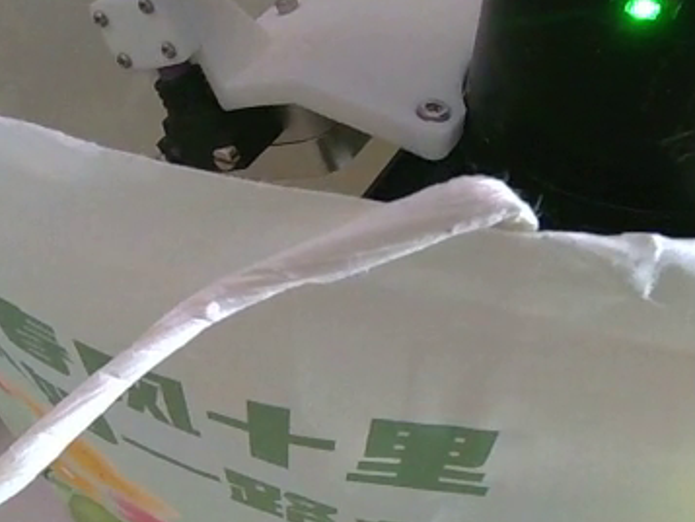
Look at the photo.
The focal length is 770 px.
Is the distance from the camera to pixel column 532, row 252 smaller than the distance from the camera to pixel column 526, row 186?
yes

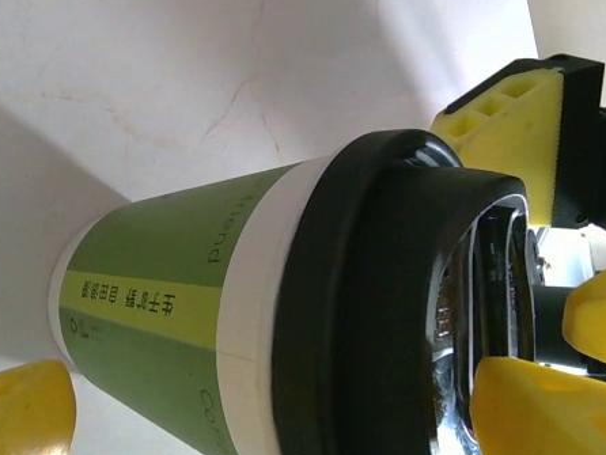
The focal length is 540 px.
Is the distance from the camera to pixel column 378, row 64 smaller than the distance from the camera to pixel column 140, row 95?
no

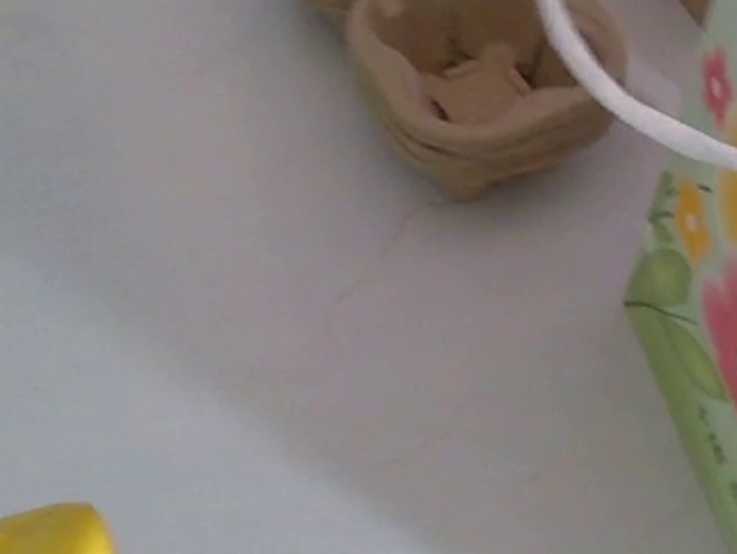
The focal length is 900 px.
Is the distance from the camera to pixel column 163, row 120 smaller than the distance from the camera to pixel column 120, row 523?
no

